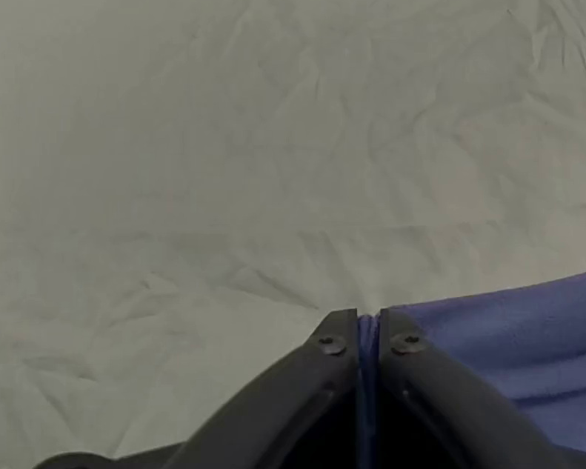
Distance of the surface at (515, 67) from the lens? ~21.0 centimeters.
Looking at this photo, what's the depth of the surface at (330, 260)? ~18.4 centimeters.
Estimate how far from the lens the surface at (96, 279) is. ~20.7 centimeters.
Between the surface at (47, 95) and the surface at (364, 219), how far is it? ~28.7 centimeters.
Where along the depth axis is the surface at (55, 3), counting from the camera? ~41.4 centimeters.
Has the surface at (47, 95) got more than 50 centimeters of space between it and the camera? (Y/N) N.
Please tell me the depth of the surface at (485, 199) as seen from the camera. ~17.8 centimeters.
